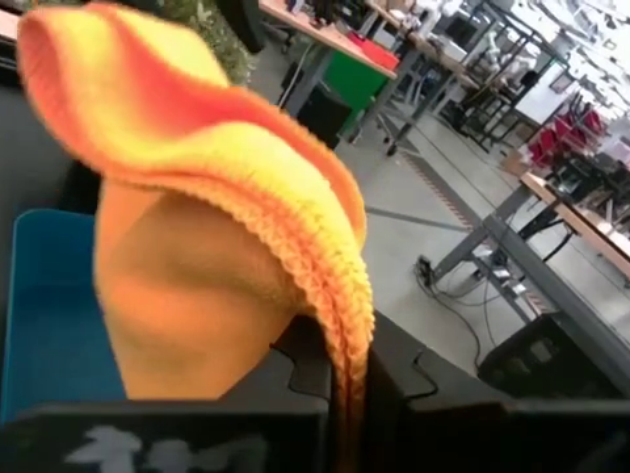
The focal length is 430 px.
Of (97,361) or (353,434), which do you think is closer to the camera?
(353,434)

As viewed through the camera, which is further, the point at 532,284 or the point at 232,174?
the point at 532,284

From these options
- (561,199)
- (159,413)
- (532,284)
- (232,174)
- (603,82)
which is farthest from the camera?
(603,82)

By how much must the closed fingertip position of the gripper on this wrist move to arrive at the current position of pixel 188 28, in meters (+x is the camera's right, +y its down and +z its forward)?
(-0.102, -0.178, 0.209)

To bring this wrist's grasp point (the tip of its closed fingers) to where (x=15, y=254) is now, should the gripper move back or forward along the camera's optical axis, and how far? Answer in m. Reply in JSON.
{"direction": "forward", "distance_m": 0.153}

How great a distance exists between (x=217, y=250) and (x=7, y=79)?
489 millimetres

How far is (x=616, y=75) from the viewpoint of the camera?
416.9 cm

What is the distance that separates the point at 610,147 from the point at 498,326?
110.59 inches

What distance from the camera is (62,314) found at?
0.29 m

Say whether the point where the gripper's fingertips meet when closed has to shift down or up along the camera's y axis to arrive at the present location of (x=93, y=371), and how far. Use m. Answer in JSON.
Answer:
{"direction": "down", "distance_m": 0.072}

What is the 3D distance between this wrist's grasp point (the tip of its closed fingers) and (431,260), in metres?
2.86

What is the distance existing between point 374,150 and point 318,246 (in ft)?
12.94

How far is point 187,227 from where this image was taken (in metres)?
0.10

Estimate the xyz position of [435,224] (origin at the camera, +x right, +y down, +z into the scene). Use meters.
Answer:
(0.942, -0.098, 3.406)

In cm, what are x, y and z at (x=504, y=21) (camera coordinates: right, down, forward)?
(197.7, -224.5, 453.0)

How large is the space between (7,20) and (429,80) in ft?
13.24

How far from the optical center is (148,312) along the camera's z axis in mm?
111

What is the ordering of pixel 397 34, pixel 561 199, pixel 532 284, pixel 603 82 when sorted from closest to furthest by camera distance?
pixel 561 199 → pixel 532 284 → pixel 397 34 → pixel 603 82

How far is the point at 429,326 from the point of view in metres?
2.28

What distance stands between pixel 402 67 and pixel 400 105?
0.83 meters

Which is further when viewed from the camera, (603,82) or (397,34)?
(603,82)

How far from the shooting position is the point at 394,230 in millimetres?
2897

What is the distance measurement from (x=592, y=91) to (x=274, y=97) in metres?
3.26

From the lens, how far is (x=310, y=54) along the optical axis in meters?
2.79

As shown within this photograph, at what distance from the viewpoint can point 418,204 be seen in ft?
11.46

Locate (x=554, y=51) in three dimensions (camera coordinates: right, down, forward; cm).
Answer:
(246.2, -190.1, 448.7)

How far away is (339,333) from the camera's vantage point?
0.261 ft
